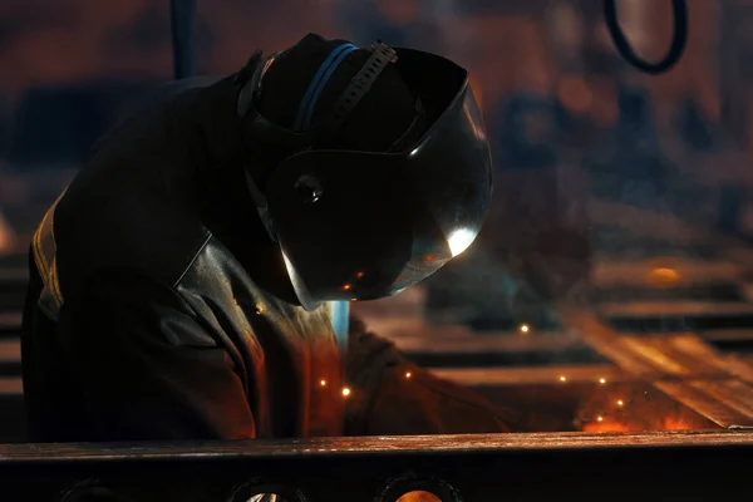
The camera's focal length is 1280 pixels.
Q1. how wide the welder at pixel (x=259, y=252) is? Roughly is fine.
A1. 0.4 m

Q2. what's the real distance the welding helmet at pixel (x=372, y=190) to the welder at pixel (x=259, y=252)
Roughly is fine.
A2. 0.2 m

